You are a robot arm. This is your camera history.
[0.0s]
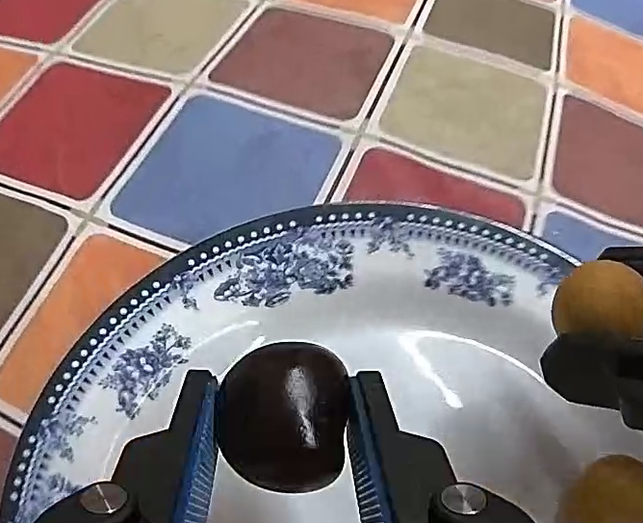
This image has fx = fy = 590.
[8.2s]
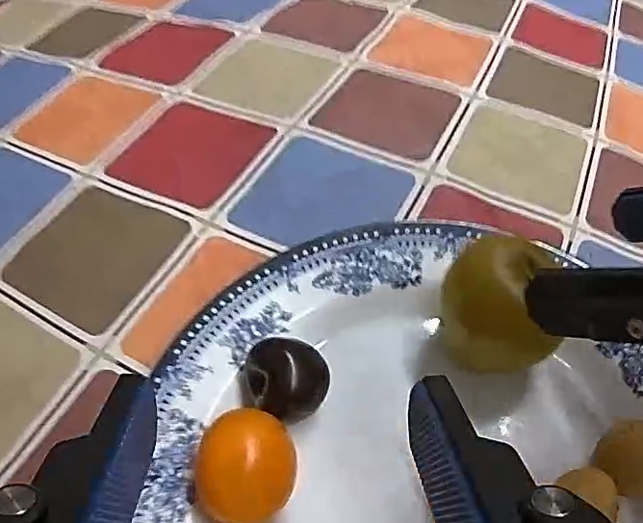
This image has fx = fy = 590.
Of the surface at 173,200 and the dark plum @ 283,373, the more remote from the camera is the surface at 173,200.
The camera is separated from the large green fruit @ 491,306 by 7 in.
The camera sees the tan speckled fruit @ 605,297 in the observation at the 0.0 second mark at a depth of 5 in.
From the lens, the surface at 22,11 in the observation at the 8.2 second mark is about 16 in away.
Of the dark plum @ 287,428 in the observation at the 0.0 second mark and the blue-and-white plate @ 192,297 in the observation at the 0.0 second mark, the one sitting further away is the blue-and-white plate.
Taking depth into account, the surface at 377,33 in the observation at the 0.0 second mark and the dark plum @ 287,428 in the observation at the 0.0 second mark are 9 in apart.
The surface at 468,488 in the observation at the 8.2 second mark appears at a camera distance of 3 in.
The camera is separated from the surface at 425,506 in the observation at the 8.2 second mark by 7 in.
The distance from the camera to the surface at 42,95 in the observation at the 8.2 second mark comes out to 13 in.
